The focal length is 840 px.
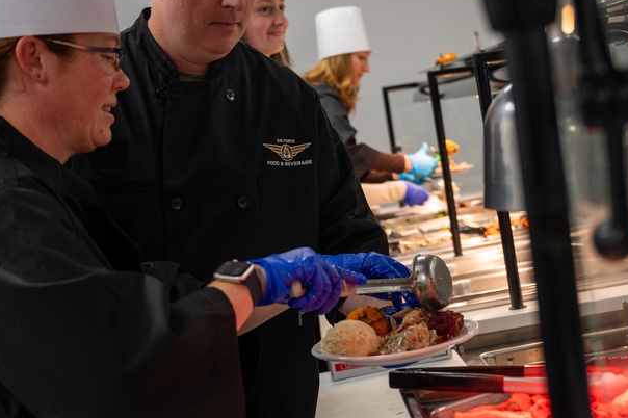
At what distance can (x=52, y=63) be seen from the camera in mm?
1339

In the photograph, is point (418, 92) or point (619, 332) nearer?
point (619, 332)

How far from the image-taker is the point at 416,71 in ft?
20.5

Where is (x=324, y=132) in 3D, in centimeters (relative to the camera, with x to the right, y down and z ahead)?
(3, -18, 203)

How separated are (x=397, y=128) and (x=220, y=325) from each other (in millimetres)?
4719

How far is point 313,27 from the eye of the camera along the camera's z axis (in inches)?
246

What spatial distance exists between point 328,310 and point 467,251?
154 cm

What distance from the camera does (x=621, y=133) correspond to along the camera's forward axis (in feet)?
1.91

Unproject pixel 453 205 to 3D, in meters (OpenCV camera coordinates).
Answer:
(0.45, -0.01, 2.75)

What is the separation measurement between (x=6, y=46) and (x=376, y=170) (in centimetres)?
342

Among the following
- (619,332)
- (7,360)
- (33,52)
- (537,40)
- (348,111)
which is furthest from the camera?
(348,111)

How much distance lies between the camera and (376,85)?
249 inches

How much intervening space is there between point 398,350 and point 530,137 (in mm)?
1082

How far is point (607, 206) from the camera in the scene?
24.4 inches

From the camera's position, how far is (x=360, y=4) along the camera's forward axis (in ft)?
20.4

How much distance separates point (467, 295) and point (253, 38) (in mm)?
1472

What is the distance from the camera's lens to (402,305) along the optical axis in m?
1.80

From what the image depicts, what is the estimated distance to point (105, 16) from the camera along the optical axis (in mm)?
1451

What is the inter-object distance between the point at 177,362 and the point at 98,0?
2.24 ft

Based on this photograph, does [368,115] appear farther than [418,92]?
Yes

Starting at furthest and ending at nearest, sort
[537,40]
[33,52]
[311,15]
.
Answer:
[311,15], [33,52], [537,40]

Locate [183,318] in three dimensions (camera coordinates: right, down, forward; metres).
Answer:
(-0.18, 0.15, 1.17)
